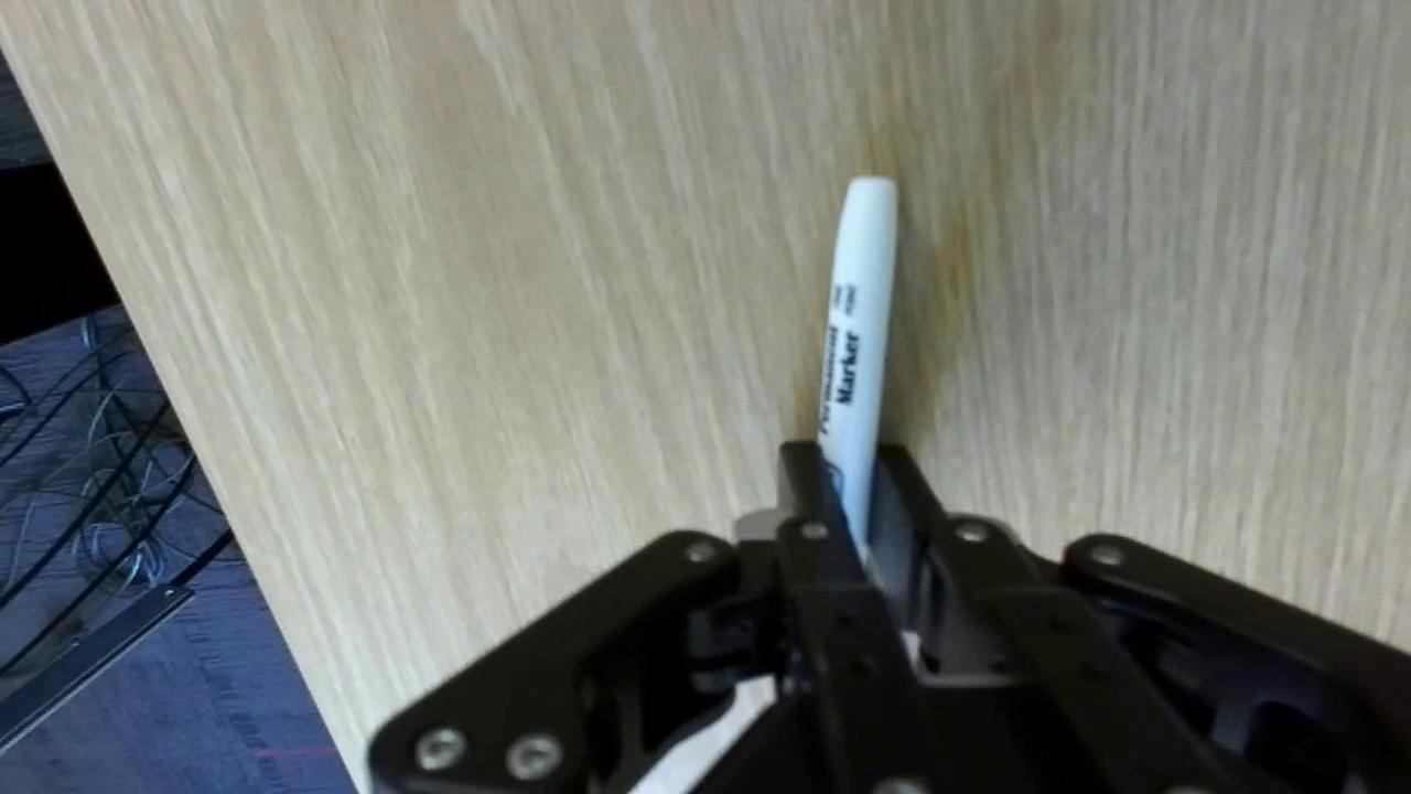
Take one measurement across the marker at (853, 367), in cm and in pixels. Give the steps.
Physical span ≈ 1.1 cm
Edges: (825, 365), (884, 370)
Apparent span = sqrt((884 - 825)^2 + (370 - 365)^2) = 59 px
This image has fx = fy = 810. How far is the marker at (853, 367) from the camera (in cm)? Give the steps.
Depth = focal length * physical span / apparent span = 810 * 1.1 / 59 = 15.1 cm
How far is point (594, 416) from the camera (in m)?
0.18
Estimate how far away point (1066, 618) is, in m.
0.10
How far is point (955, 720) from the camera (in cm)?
8.9
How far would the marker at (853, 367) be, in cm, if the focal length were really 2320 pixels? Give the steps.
Depth = focal length * physical span / apparent span = 2320 * 1.1 / 59 = 43.3 cm
